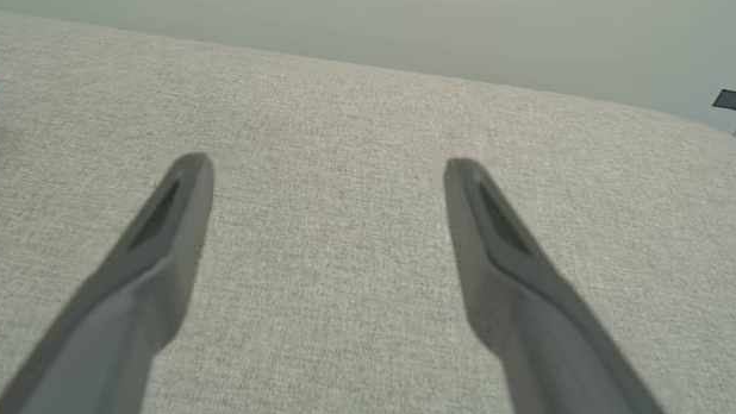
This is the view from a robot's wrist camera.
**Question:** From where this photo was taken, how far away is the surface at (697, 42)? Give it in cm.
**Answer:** 54.8 centimeters

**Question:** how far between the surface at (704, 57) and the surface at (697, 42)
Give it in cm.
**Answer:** 2.0 centimeters

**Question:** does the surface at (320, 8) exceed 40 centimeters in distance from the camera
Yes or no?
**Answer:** Yes

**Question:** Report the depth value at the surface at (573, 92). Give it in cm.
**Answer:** 59.8 centimeters

